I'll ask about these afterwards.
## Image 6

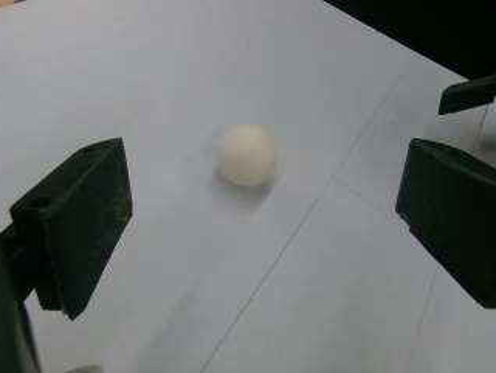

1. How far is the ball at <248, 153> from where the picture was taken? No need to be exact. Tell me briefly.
Its depth is about 8 in.
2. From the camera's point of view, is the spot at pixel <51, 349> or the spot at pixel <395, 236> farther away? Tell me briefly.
The spot at pixel <395, 236>, it's more distant.
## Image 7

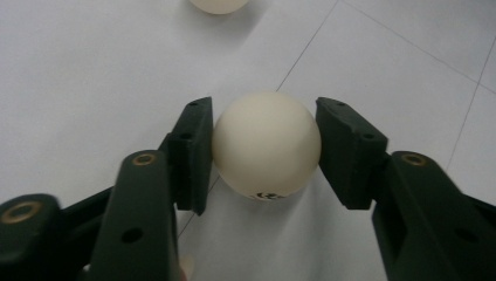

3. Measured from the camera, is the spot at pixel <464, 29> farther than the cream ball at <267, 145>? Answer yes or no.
Yes
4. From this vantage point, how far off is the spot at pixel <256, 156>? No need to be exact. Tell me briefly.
Estimated at 3 in.
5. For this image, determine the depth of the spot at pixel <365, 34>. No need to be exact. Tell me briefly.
Its depth is about 6 in.
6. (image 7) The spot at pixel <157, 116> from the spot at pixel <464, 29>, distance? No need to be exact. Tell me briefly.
Just about 7 in.
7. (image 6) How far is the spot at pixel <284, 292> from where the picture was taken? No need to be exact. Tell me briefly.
The camera is 8 in from the spot at pixel <284, 292>.
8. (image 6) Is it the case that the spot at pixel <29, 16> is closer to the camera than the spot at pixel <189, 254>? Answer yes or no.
No
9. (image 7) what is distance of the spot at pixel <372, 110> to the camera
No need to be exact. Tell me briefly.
5 in from the camera.
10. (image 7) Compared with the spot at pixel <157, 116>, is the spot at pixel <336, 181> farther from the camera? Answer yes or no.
No
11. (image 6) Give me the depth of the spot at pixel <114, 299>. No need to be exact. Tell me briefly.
Somewhere near 7 in.
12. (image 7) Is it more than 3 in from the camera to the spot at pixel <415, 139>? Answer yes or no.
Yes
